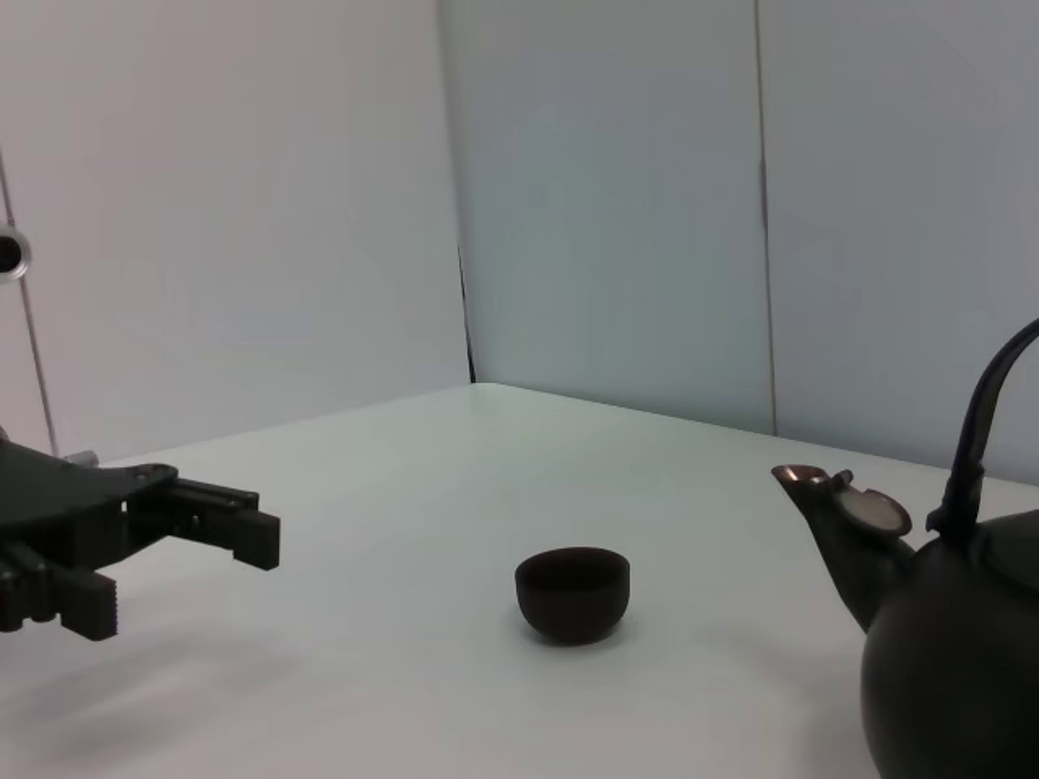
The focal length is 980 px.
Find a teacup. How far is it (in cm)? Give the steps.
Location: (572, 591)
Endpoints: (517, 596), (629, 596)
Apparent span = 629 − 517 = 112 px
Real span ≈ 4.9 cm
Depth = focal length × real span ÷ apparent span = 980 × 4.9 ÷ 112 = 42.9 cm
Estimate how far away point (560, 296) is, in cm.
90.3
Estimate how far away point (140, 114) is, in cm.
80.2
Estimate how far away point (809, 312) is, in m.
0.69
